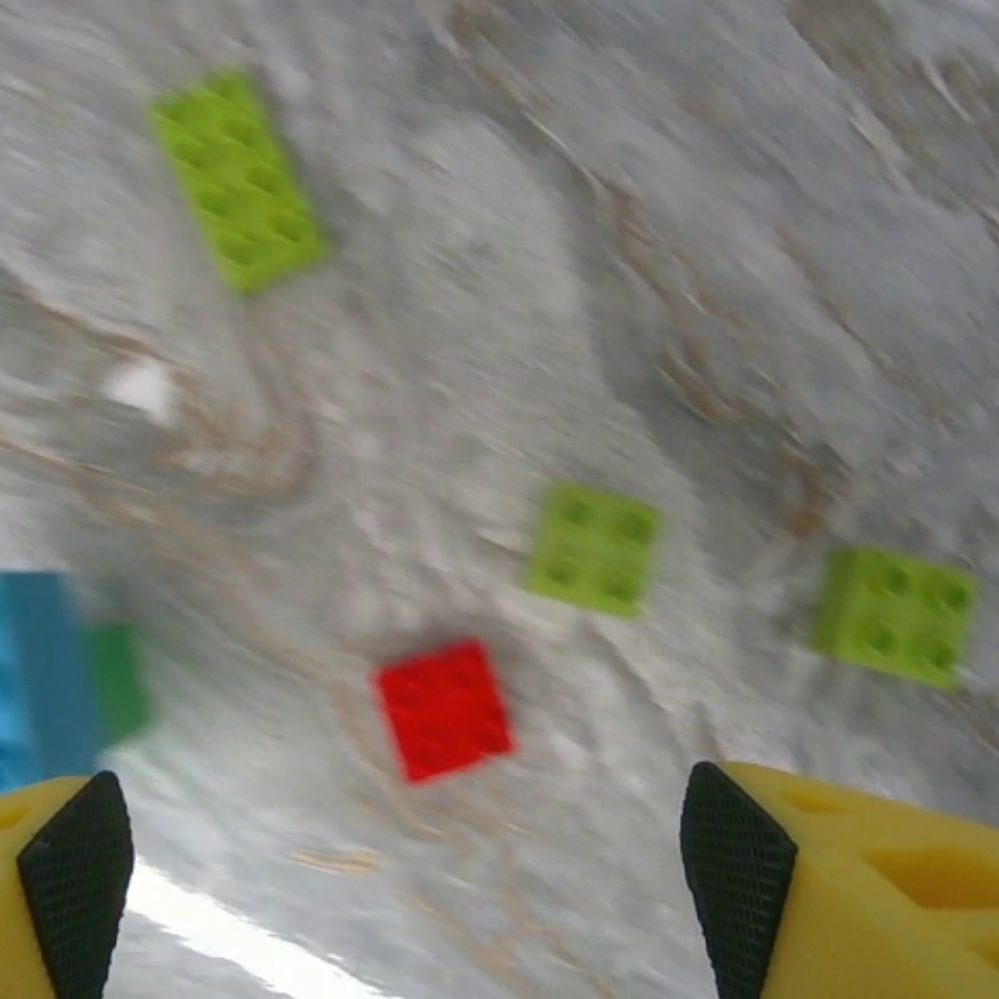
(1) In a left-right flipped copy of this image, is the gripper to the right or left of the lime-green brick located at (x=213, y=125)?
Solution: left
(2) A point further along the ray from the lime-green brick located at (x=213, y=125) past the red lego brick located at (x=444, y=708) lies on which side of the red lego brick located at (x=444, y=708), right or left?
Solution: right
